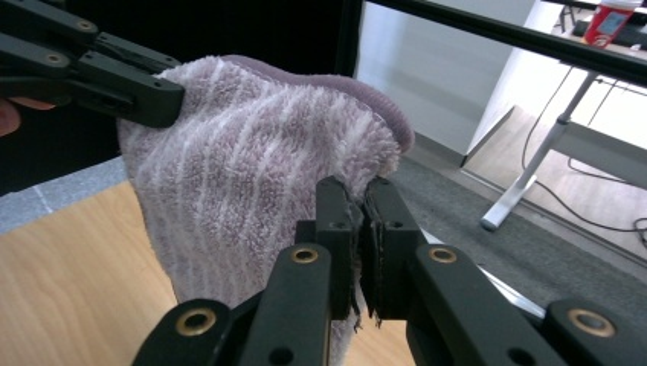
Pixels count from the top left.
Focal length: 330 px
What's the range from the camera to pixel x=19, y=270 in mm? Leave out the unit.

413

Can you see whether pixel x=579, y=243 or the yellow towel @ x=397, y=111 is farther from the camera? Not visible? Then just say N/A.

N/A

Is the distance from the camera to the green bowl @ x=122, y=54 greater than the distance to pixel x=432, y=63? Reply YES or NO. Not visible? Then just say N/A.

N/A

